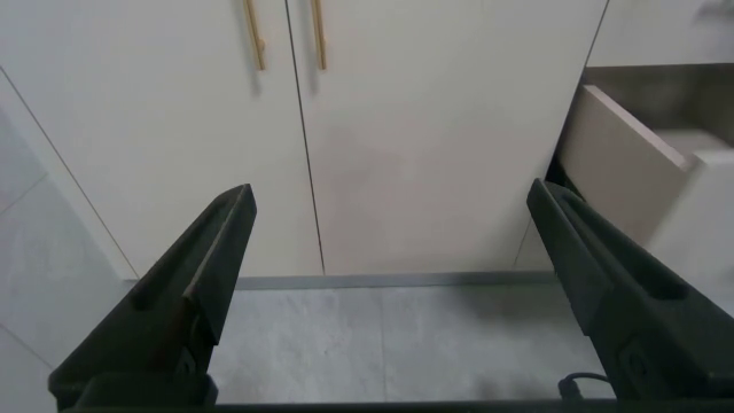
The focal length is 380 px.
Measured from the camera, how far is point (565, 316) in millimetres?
800

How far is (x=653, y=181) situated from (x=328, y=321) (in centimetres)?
62.5

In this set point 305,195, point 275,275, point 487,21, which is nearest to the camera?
point 487,21

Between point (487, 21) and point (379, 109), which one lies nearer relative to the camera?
point (487, 21)

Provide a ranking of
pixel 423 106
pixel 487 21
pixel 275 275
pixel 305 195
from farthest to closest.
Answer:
1. pixel 275 275
2. pixel 305 195
3. pixel 423 106
4. pixel 487 21

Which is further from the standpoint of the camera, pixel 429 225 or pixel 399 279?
pixel 399 279

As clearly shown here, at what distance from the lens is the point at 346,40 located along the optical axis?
0.474 meters

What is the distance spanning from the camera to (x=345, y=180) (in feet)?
2.023

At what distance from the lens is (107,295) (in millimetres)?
728

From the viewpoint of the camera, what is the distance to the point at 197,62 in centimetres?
48.8

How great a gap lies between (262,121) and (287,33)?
13.1cm

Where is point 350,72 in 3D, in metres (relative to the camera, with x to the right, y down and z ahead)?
(-0.018, -0.185, 0.501)

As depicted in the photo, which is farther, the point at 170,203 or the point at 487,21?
the point at 170,203

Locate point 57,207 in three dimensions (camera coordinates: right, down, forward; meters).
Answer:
(-0.512, -0.005, 0.618)

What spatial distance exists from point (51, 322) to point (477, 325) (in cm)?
78.3

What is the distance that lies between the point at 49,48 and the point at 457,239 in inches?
26.78

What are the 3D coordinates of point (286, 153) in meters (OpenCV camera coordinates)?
(-0.121, -0.089, 0.580)

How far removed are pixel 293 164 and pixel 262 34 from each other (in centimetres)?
19.5

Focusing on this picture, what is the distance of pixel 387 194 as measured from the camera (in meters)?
0.637

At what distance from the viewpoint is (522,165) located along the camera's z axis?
0.606m

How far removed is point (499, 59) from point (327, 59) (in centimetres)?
22.9

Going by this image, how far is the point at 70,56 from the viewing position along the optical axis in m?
0.481

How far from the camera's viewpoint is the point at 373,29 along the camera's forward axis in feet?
1.528
